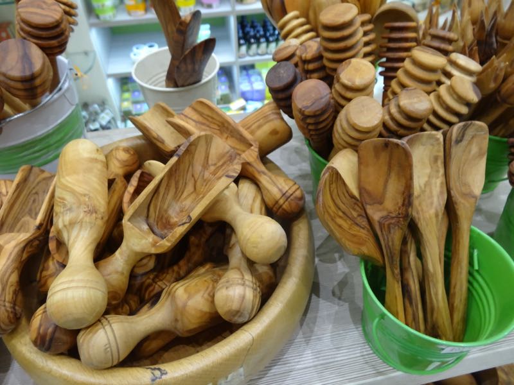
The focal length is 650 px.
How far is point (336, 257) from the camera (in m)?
0.725
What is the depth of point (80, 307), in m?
0.526
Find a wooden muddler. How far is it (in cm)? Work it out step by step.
Location: (79, 235)
Edge pixels: (75, 328), (83, 139)
Size in pixels = sqrt((83 - 75)^2 + (328 - 139)^2) = 189 px
True size ≈ 17.0 cm
Distance = focal length * true size / size in pixels = 650 * 17.0 / 189 = 58.5 cm
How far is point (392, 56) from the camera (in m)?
0.648
